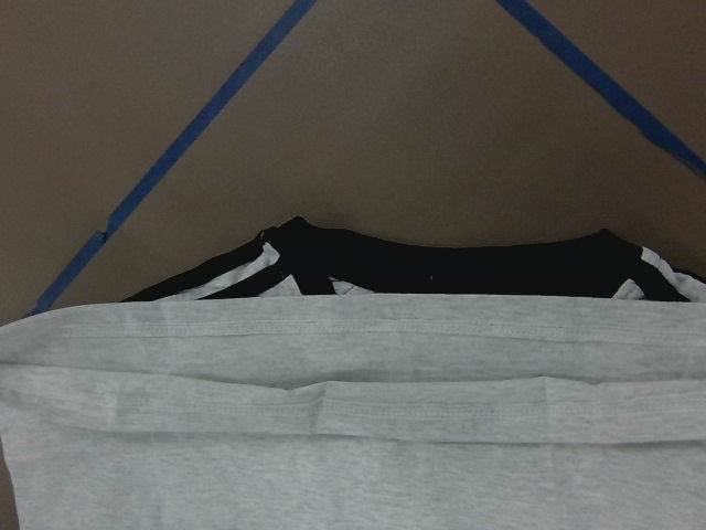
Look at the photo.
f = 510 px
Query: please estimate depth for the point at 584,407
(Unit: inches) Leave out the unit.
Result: 10.0
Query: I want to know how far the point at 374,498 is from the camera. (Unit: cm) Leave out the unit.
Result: 28.1
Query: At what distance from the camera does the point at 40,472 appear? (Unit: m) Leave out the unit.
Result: 0.335
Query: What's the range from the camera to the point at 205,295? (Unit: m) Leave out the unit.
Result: 0.307
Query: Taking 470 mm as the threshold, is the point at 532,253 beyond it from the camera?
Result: No
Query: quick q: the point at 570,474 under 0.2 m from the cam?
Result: No
